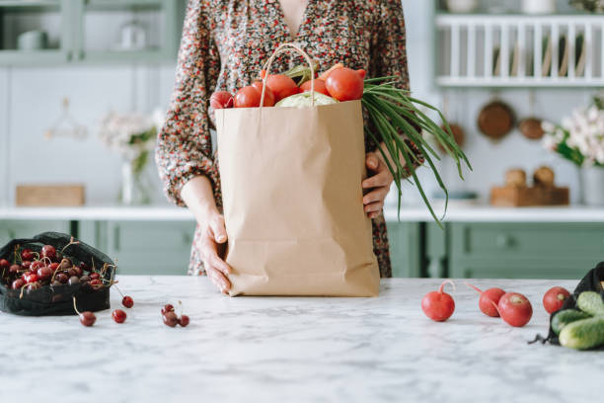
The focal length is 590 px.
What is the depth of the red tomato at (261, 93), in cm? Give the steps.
Edges: (263, 81), (263, 106)
Physical size ≈ 3.7 cm
Size in the image = 106 − 81 = 25 px
Distance from the camera = focal length × physical size / size in the image = 590 × 3.7 / 25 = 87.3 cm
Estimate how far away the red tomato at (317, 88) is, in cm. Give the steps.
Edges: (300, 88), (328, 92)
Physical size ≈ 4.4 cm
Size in the image = √((328 − 300)² + (92 − 88)²) = 28 px
Distance from the camera = focal length × physical size / size in the image = 590 × 4.4 / 28 = 92.7 cm
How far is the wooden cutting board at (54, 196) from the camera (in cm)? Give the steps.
Edges: (15, 195), (85, 195)
Physical size ≈ 34.3 cm
Size in the image = 85 − 15 = 70 px
Distance from the camera = focal length × physical size / size in the image = 590 × 34.3 / 70 = 289.1 cm
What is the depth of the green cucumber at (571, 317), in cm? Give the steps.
Edges: (553, 332), (587, 313)
Physical size ≈ 4.3 cm
Size in the image = √((587 − 553)² + (332 − 313)²) = 39 px
Distance from the camera = focal length × physical size / size in the image = 590 × 4.3 / 39 = 65.1 cm
